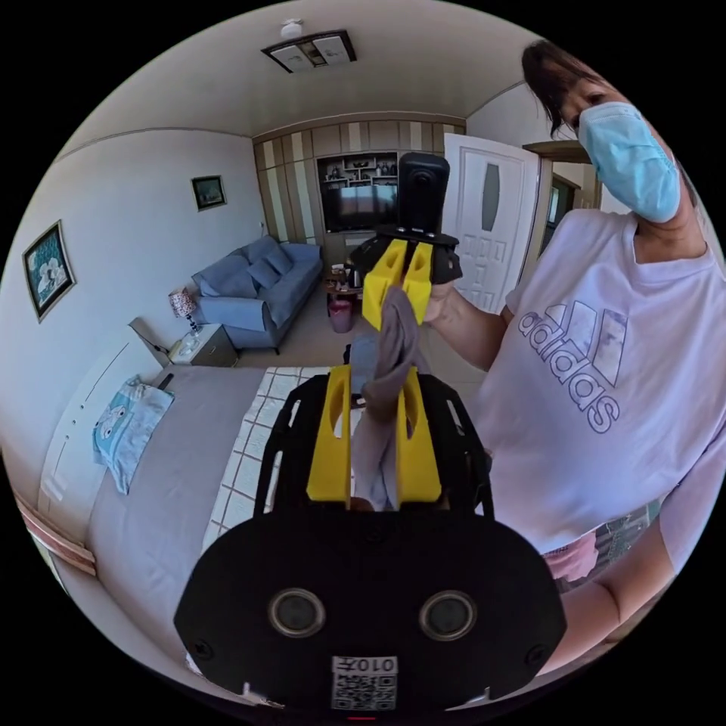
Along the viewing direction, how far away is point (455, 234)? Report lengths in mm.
2426mm

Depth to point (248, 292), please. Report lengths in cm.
350.6cm

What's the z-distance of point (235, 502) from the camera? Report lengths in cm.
109.8cm

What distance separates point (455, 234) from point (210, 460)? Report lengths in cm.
372.1cm

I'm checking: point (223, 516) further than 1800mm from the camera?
no

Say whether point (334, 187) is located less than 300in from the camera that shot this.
yes

